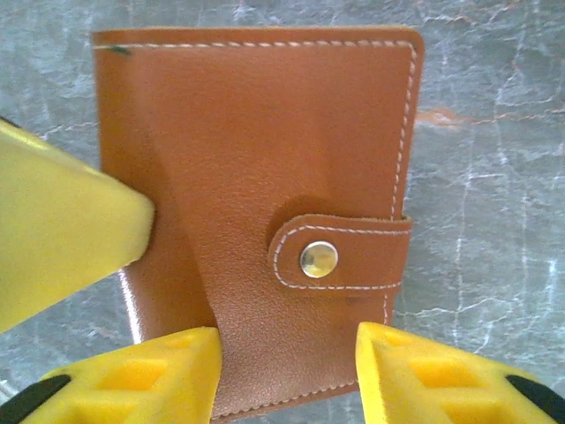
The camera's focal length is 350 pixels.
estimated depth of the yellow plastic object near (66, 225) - 2.4 in
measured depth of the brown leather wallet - 3.3 in
